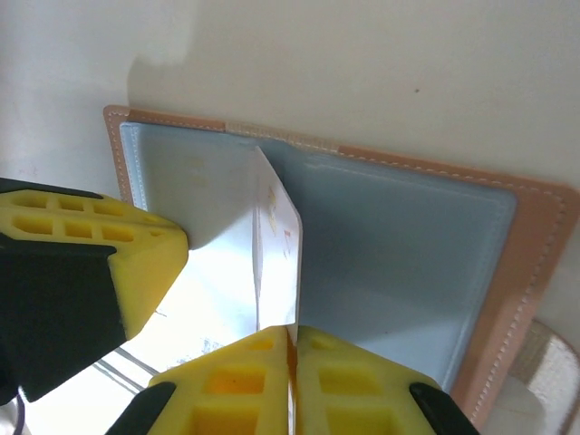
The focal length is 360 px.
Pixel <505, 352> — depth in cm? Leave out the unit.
9.3
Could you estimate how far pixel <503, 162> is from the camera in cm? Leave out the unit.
8.3
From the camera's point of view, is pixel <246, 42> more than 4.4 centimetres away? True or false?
true
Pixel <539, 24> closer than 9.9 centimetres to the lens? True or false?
true
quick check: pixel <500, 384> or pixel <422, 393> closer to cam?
pixel <422, 393>
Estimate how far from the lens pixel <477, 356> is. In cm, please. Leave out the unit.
9.6
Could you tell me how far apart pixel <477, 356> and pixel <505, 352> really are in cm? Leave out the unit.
0.7
